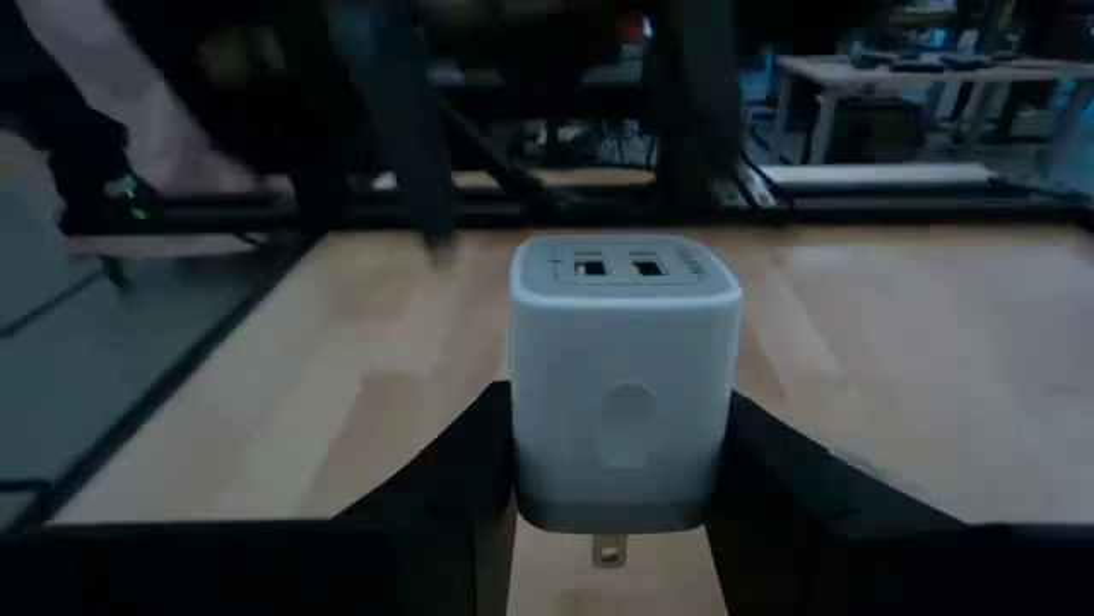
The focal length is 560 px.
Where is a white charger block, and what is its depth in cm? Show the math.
Pixel: (628, 300)
Edges: (513, 384), (732, 384)
Size in pixels = 732 - 513 = 219 px
Real size ≈ 3.1 cm
Depth = focal length * real size / size in pixels = 560 * 3.1 / 219 = 7.9 cm
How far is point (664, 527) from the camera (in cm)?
8.4
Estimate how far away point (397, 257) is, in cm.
52.3
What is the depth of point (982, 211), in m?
0.528
